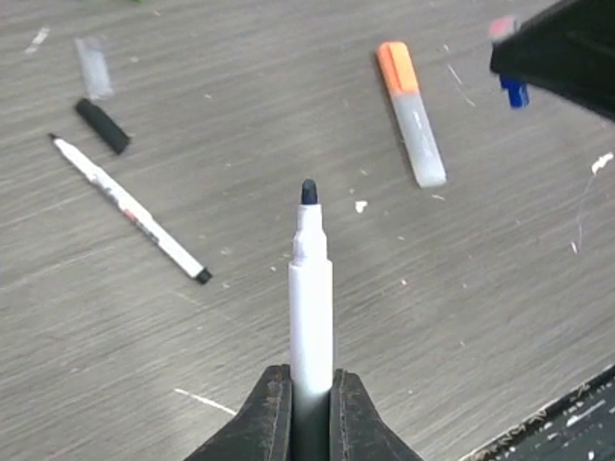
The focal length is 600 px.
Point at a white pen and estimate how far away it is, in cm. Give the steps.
Position in the image: (99, 179)
Edge pixels: (54, 135), (207, 281)
Apparent size = √((207 − 54)² + (281 − 135)²) = 211 px
Physical size ≈ 13.2 cm
Depth = focal length × physical size / apparent size = 600 × 13.2 / 211 = 37.5 cm
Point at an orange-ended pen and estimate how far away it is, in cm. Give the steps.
Position in the image: (394, 53)
Edge pixels: (389, 43), (433, 185)
Apparent size = √((433 − 389)² + (185 − 43)²) = 149 px
Physical size ≈ 11.4 cm
Depth = focal length × physical size / apparent size = 600 × 11.4 / 149 = 45.9 cm
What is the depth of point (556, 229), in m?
0.477
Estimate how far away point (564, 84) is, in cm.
24.9
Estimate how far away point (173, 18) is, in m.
0.418
